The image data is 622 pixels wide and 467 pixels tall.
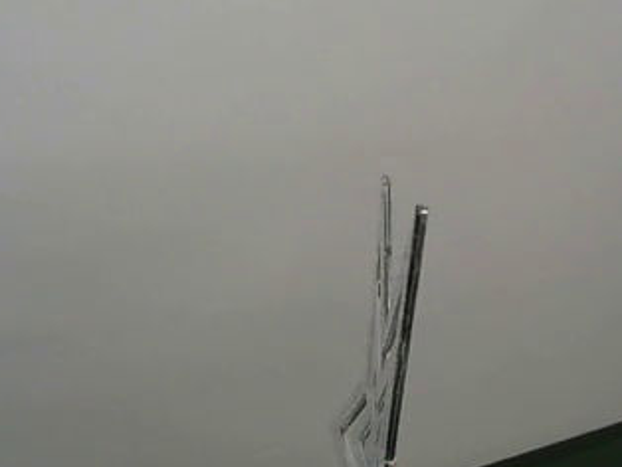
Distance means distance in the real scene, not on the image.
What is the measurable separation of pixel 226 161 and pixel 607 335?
0.44 m

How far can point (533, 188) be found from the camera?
60.4 centimetres

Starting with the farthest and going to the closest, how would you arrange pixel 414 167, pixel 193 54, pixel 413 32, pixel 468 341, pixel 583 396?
pixel 583 396
pixel 468 341
pixel 414 167
pixel 413 32
pixel 193 54

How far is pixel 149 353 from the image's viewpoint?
55.0 centimetres

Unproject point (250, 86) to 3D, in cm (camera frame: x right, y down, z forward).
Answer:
(-3.5, -8.8, 48.1)

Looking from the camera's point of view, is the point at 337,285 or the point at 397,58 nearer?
the point at 397,58

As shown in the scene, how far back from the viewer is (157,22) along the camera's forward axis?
0.44 meters

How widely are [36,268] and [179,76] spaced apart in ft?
0.48

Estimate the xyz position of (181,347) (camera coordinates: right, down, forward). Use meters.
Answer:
(-0.091, 0.081, 0.557)

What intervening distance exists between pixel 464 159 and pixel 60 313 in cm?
29.7

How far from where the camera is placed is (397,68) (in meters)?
0.51

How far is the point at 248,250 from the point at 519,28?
23.8cm

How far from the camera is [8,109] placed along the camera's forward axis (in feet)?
1.44

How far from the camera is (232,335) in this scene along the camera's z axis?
56.8cm

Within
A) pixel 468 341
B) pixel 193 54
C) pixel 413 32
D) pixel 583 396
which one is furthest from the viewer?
pixel 583 396

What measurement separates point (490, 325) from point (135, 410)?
30.1 cm

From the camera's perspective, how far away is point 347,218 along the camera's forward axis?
1.818 ft

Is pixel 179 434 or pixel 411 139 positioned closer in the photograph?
pixel 411 139

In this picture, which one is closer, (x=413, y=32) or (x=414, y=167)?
(x=413, y=32)

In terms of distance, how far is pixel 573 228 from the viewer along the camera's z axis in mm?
642

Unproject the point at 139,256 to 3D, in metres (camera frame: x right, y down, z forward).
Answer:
(-0.108, 0.015, 0.511)

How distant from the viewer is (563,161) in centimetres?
60.0

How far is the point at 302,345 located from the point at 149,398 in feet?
0.39
